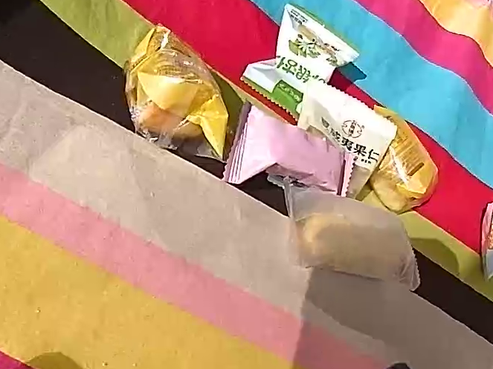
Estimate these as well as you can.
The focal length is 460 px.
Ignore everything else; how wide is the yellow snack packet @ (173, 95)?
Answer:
The yellow snack packet @ (173, 95): about 4.1 cm.
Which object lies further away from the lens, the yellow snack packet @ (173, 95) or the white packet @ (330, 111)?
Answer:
The white packet is further.
